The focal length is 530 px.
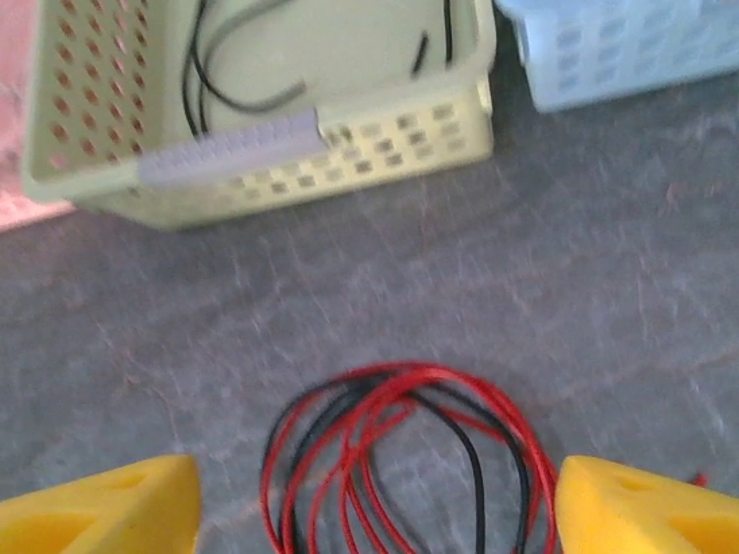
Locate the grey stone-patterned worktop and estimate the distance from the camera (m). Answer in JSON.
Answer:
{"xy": [615, 301], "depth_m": 0.216}

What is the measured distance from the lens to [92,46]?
0.28 meters

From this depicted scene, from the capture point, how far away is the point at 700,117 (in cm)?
22.0

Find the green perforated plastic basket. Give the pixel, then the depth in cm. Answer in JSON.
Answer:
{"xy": [398, 139], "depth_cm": 22.0}

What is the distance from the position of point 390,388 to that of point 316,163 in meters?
0.10

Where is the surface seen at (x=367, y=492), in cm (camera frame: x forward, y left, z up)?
(23.2, 0.1, -9.6)

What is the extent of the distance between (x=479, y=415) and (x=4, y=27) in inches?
17.85

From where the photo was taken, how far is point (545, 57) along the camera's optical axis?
0.19m

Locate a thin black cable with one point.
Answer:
(194, 57)

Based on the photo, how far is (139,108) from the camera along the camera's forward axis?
307 millimetres

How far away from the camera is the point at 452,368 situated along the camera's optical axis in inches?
9.18

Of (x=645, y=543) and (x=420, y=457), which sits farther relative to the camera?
(x=420, y=457)

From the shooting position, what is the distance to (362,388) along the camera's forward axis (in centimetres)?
24.4

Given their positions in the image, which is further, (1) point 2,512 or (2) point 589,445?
(2) point 589,445

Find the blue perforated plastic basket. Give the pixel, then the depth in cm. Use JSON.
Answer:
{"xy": [615, 45], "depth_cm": 18.9}

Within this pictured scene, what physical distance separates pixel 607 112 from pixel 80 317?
310 millimetres

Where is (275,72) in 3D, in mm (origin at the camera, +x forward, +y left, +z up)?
(302, 54, 117)

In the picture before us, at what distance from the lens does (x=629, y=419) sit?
0.671 ft

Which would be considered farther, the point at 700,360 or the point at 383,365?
the point at 383,365

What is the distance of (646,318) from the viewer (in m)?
0.21

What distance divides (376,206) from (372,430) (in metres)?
0.11
